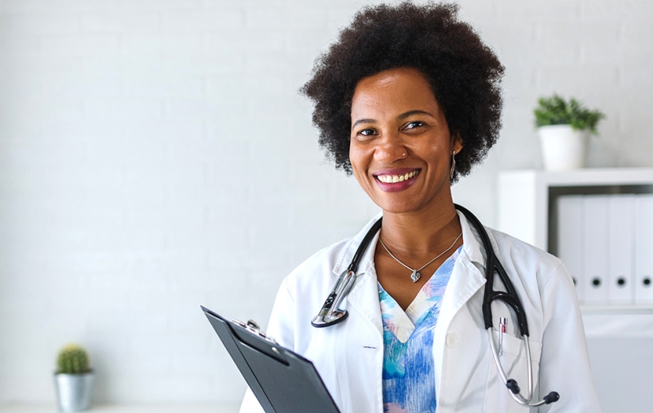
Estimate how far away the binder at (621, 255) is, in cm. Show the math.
Endpoints: (621, 195), (621, 303)
True size ≈ 34.8 cm
Size in the image = 303 - 195 = 108 px
Focal length ≈ 670 px
Depth = focal length · true size / size in the image = 670 · 34.8 / 108 = 215.9 cm
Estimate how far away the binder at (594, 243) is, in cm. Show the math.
Endpoints: (596, 196), (596, 303)
True size ≈ 34.7 cm
Size in the image = 303 - 196 = 107 px
Depth = focal length · true size / size in the image = 670 · 34.7 / 107 = 217.3 cm
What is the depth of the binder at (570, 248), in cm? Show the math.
Endpoints: (578, 196), (580, 300)
True size ≈ 34.0 cm
Size in the image = √((580 - 578)² + (300 - 196)²) = 104 px
Depth = focal length · true size / size in the image = 670 · 34.0 / 104 = 219.0 cm
